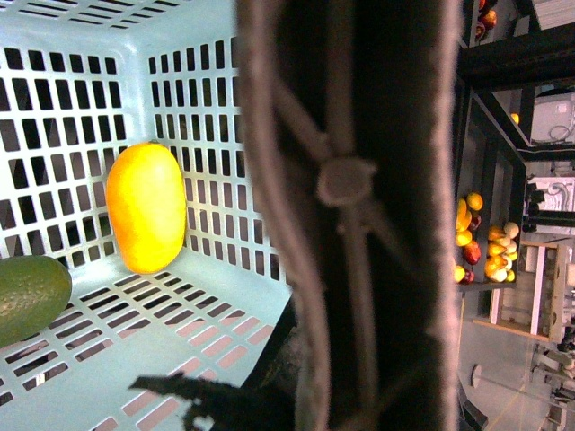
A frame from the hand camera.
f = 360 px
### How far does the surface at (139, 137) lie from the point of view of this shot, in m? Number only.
0.325

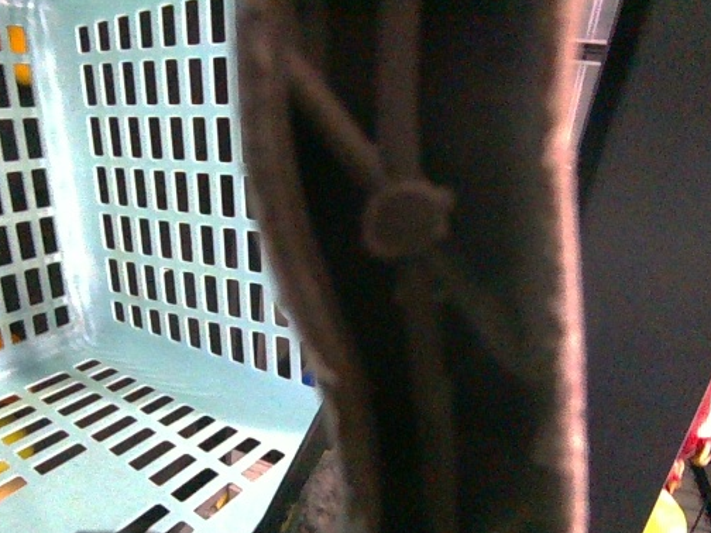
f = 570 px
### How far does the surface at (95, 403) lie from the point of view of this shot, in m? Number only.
0.290

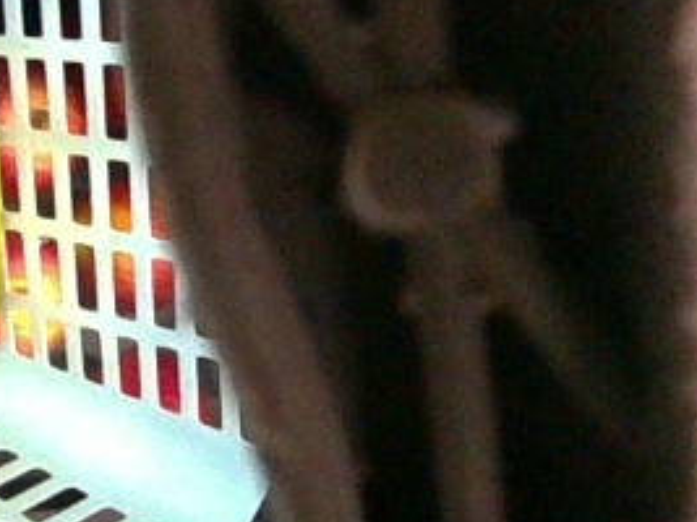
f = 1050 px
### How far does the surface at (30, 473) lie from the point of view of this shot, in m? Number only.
0.307

